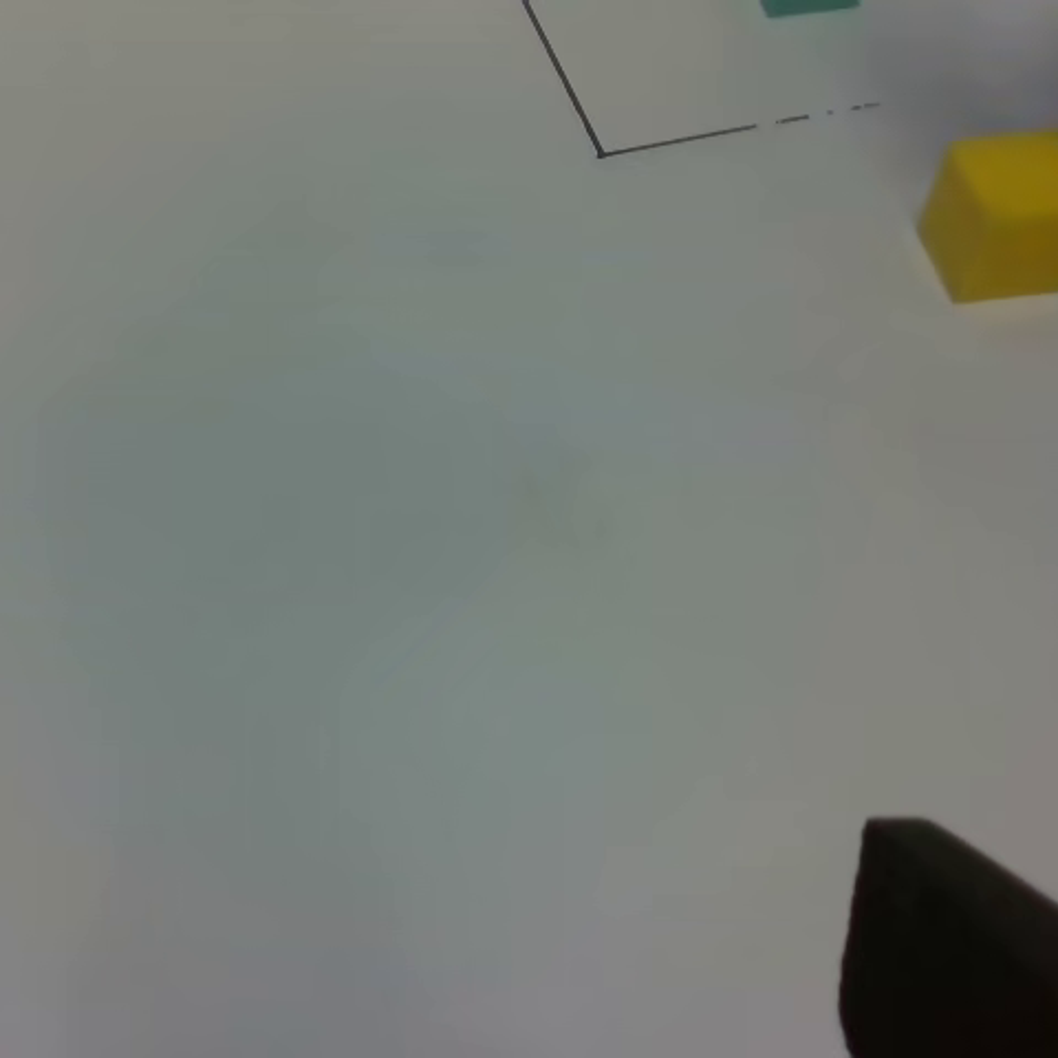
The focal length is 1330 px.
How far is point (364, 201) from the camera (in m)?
0.530
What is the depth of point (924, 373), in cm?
46.8
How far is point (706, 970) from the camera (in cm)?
33.4
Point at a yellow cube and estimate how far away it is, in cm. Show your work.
Location: (999, 214)
Opposite edges: (996, 135), (996, 298)
Span in pixels = 298 - 135 = 163 px
Physical span ~ 5.8 cm
Depth = focal length * physical span / span in pixels = 1330 * 5.8 / 163 = 47.3 cm
